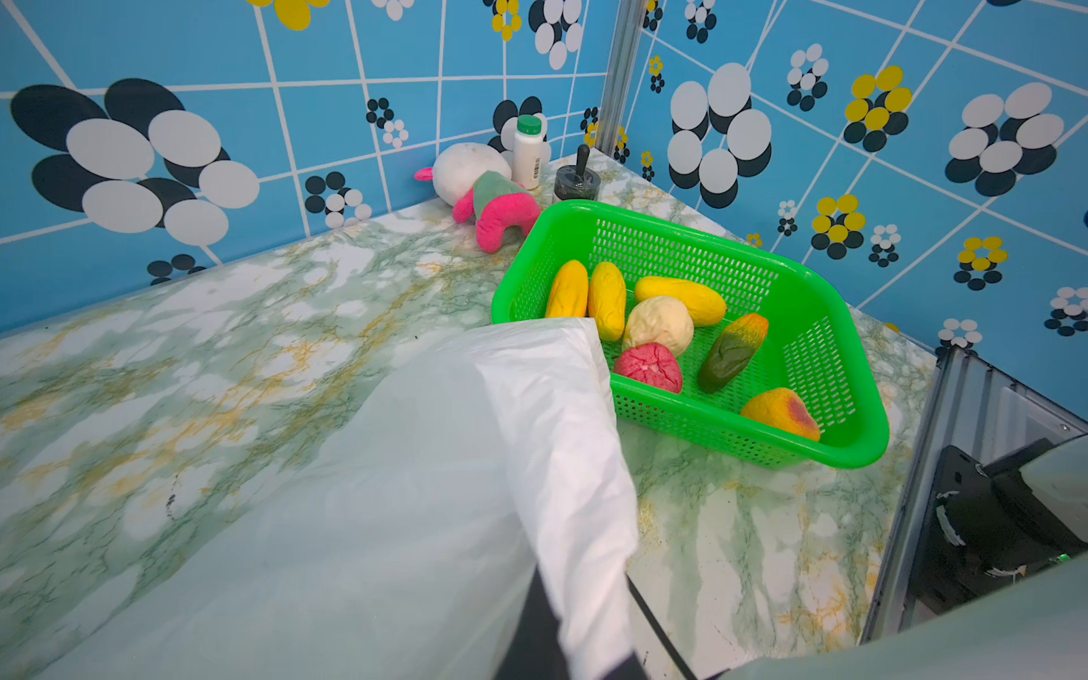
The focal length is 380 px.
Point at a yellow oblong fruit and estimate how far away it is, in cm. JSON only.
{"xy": [700, 298], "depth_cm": 47.2}
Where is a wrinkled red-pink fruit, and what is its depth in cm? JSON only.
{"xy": [647, 364], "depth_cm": 37.5}
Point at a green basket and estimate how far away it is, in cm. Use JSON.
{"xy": [810, 357], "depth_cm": 44.4}
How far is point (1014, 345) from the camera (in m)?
0.533
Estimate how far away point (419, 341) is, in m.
0.430
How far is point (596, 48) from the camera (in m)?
0.720
